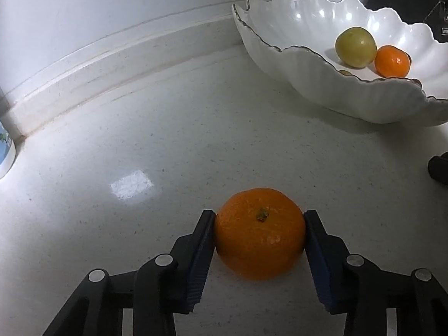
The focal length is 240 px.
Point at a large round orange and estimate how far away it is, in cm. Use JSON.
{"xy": [258, 224], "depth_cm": 9.7}
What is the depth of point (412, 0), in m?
0.25
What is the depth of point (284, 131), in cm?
18.8
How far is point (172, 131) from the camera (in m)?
0.19
